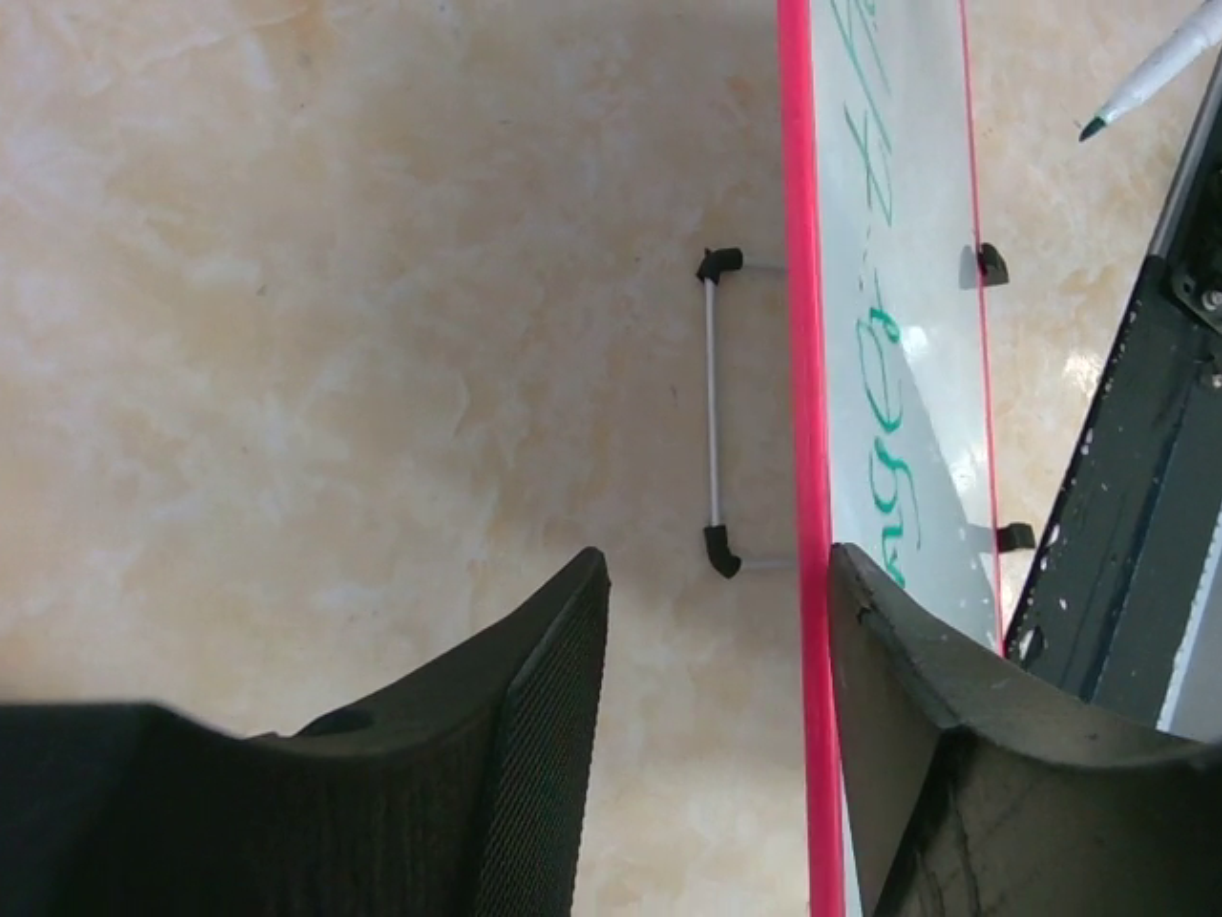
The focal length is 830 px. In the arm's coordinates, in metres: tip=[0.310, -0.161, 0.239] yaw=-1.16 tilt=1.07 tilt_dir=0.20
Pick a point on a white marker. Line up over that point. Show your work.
White marker: pixel (1179, 46)
Spot straight below the gripper: (531, 582)
Offset right in the picture ≈ 0.125 m
Offset up in the picture ≈ 0.134 m
Picture right, in the arm's axes = (cos(yaw), sin(yaw)) = (cos(-1.16), sin(-1.16)) = (0.399, -0.917)
Picture up, in the arm's axes = (-sin(yaw), cos(yaw)) = (0.917, 0.399)
Move = offset right · picture right + offset up · picture up = 0.125 · (0.399, -0.917) + 0.134 · (0.917, 0.399) = (0.173, -0.061) m
Target = tip + move = (0.310, -0.161) + (0.173, -0.061) = (0.483, -0.222) m
Distance to move = √(0.173² + (-0.061)²) = 0.183 m
Lined up before moving (within 0.02 m)? 0.183 ≥ 0.02, so no
